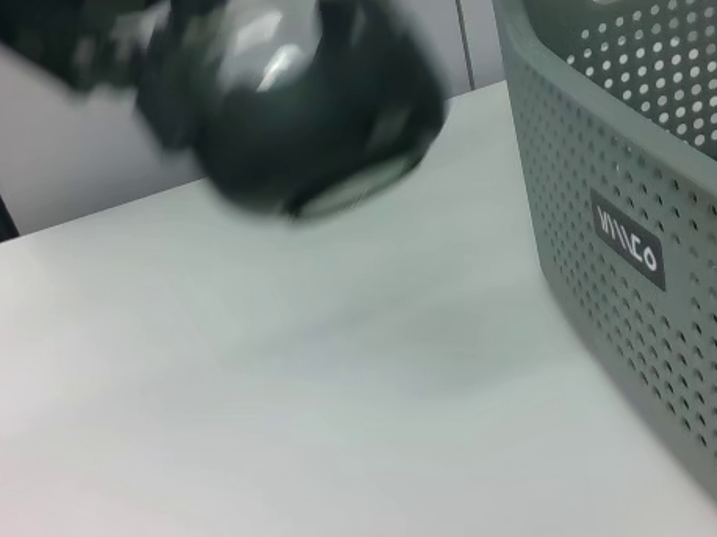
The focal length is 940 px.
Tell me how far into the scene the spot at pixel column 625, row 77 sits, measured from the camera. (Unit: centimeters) About 51.3cm from the camera.
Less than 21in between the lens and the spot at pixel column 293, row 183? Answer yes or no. yes
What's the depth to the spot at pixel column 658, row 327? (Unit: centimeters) Looks like 35.4cm.
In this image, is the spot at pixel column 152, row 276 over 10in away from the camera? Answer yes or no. yes
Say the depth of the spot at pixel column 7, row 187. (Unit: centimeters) Depth: 76.3cm.
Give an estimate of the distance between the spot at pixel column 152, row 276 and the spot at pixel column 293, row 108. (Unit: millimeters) Best guess: 352mm.
